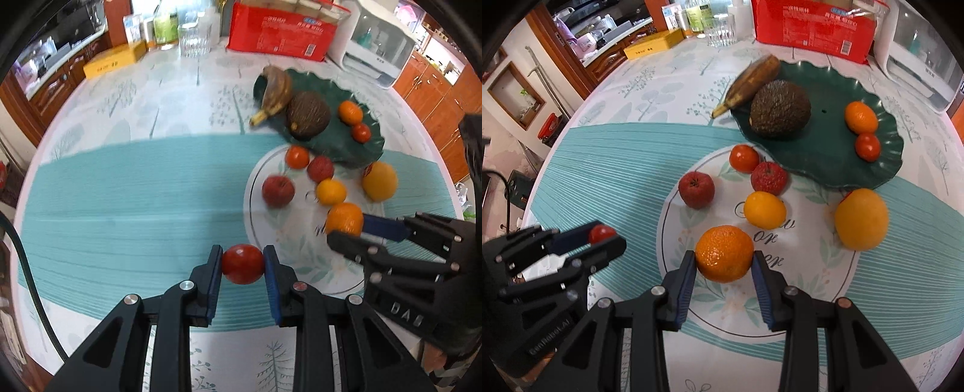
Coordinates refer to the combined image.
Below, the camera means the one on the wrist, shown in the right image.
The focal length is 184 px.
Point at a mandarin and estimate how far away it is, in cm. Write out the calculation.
Location: (724, 253)
Endpoints: (696, 259), (754, 249)
Apparent size = √((754 - 696)² + (259 - 249)²) = 59 px
Real size ≈ 3.8 cm
Depth = focal length · real size / apparent size = 184 · 3.8 / 59 = 11.9 cm
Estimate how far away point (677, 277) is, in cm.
8.9
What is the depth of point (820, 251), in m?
0.150
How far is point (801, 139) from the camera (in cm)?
18.5
